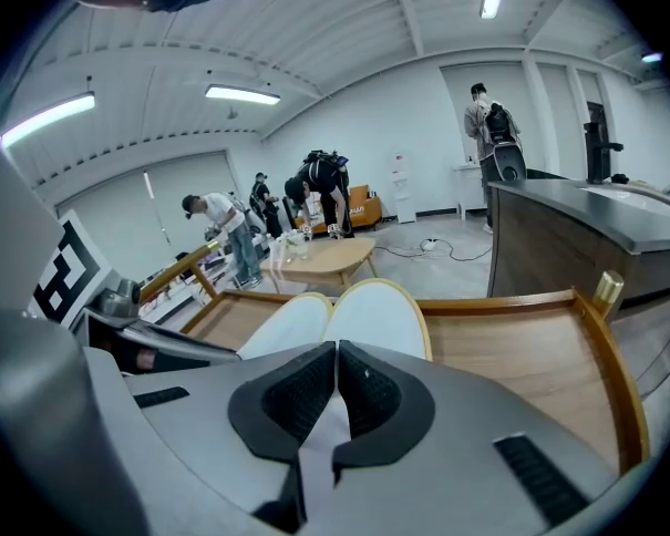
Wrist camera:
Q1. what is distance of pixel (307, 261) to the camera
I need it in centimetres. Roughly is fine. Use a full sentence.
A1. Pixel (307, 261) is at a depth of 110 centimetres.

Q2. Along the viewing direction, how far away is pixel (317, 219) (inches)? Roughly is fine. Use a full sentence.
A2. Pixel (317, 219) has a depth from the camera of 131 inches.

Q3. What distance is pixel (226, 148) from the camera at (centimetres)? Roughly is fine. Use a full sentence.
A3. The camera is separated from pixel (226, 148) by 277 centimetres.

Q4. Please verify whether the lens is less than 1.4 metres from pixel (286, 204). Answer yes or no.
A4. no

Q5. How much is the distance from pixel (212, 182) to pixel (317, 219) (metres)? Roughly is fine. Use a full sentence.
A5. Pixel (317, 219) lies at a distance from pixel (212, 182) of about 2.40 metres.

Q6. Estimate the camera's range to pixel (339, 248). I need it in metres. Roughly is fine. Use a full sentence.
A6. The range from the camera to pixel (339, 248) is 1.12 metres.

